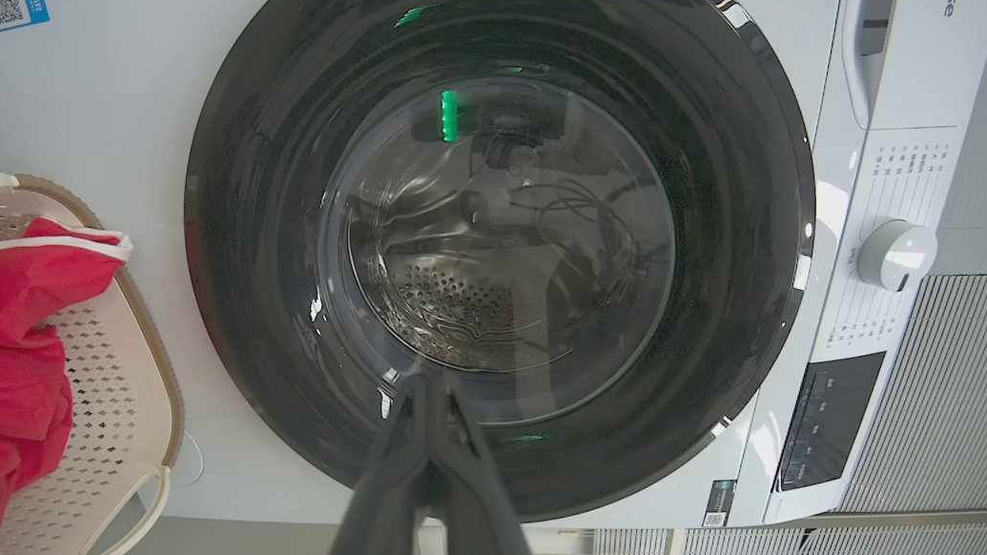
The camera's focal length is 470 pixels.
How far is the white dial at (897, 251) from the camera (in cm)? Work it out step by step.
Real size ≈ 5.0 cm
Opposite edges: (885, 289), (907, 222)
Apparent size = √((907 − 885)² + (289 − 222)²) = 71 px
Depth = focal length × real size / apparent size = 470 × 5.0 / 71 = 33.1 cm
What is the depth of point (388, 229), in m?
0.381
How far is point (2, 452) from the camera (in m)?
0.305
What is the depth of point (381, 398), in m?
0.419
